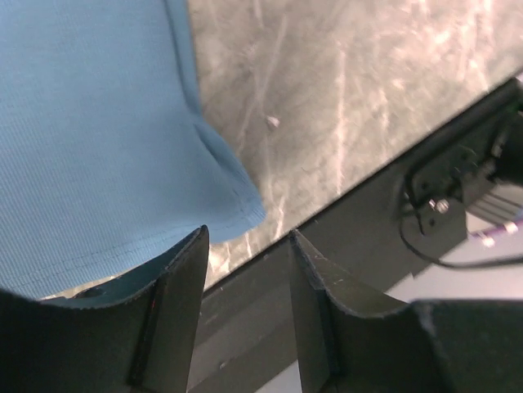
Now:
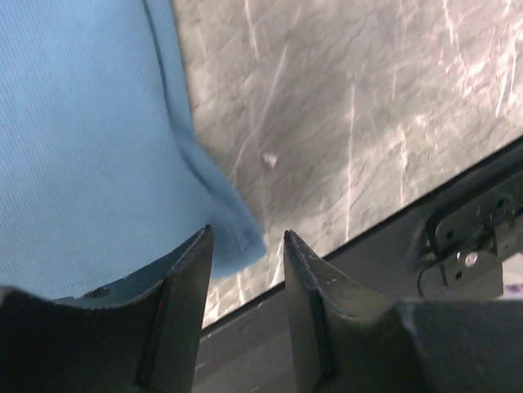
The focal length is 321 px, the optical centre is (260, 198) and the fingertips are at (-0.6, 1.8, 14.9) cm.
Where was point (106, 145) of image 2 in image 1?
[127, 118]
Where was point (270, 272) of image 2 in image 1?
[273, 225]
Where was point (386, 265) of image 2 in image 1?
[372, 217]
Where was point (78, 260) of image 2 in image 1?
[97, 228]
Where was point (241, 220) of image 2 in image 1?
[245, 188]
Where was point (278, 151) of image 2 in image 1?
[280, 113]
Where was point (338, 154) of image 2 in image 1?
[331, 115]
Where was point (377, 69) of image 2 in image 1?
[362, 37]
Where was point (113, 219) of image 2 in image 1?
[132, 187]
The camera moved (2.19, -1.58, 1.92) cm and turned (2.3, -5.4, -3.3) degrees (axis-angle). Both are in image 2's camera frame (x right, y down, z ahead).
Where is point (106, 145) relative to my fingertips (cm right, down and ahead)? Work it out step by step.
In image 1: (127, 118)
Lens distortion: small
Corrected for the turn = (127, 118) rotated by (-2.3, 5.4, 3.3) degrees = (166, 128)
Parallax in x = 166 - 106 = 60 px
Pixels from centre = 166 - 260 = -94 px
Depth = (focal length × move right - pixels from centre × move ahead) / parallax = (321 × 2.19 - (-94) × 1.92) / 60 = (702.99 - (-180.48)) / 60 = 883.47 / 60 = 14.7 cm
Right of the camera = (x - centre x) × depth / focal length = (106 - 260) × 14.7 / 321 = -7.1 cm
Down from the camera = (y - centre y) × depth / focal length = (145 - 198) × 14.7 / 321 = -2.4 cm
Offset = (right, down, depth) - fingertips = (-7.1, -2.4, 14.7) - (-0.6, 1.8, 14.9) = (-6.5, -4.2, -0.2) cm
Between the fingers? no
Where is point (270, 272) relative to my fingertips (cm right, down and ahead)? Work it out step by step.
In image 1: (273, 225)
Lens distortion: small
Corrected for the turn = (273, 225) rotated by (-2.3, 5.4, 3.3) degrees = (302, 240)
Parallax in x = 302 - 270 = 32 px
Pixels from centre = 302 - 260 = 42 px
Depth = (focal length × move right - pixels from centre × move ahead) / parallax = (321 × 2.19 - 42 × 1.92) / 32 = (702.99 - 80.64) / 32 = 622.35 / 32 = 19.4 cm
Right of the camera = (x - centre x) × depth / focal length = (270 - 260) × 19.4 / 321 = 0.6 cm
Down from the camera = (y - centre y) × depth / focal length = (272 - 198) × 19.4 / 321 = 4.5 cm
Offset = (right, down, depth) - fingertips = (0.6, 4.5, 19.4) - (-0.6, 1.8, 14.9) = (1.2, 2.7, 4.5) cm
Between the fingers? no
